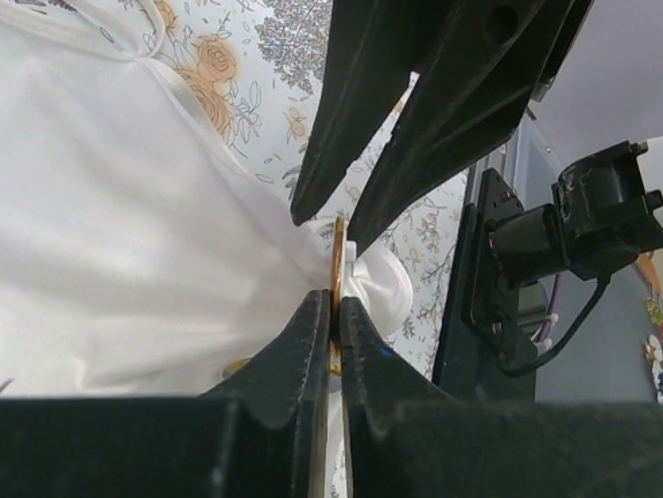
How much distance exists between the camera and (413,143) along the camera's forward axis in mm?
150

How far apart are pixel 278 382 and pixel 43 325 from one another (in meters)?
0.15

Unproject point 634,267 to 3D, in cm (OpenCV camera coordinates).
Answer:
(49.1, 3.1, 84.4)

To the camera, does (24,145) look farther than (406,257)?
No

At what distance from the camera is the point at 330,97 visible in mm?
157

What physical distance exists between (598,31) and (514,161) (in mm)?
178

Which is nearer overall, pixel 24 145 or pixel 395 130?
pixel 395 130

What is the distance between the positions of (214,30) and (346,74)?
0.21 meters

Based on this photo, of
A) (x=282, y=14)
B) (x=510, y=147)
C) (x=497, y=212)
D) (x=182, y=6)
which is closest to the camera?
(x=182, y=6)

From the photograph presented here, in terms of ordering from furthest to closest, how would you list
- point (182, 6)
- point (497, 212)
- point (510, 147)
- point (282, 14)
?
point (510, 147) → point (497, 212) → point (282, 14) → point (182, 6)

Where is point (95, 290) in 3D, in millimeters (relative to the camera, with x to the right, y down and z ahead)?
(-97, 17, 218)

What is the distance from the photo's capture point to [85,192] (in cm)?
23.0

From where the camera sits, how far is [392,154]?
0.503 feet

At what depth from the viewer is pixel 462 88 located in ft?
0.46

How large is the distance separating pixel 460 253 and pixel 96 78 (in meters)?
0.31

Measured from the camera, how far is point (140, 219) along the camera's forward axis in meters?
0.24

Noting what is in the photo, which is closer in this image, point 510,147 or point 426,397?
point 426,397

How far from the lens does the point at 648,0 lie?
1.830ft

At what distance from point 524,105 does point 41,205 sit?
190 millimetres

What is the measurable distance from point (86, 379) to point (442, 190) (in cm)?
34.2

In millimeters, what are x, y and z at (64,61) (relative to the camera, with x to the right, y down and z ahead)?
(-124, -87, 243)

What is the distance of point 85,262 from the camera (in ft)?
0.72

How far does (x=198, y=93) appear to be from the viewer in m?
0.30
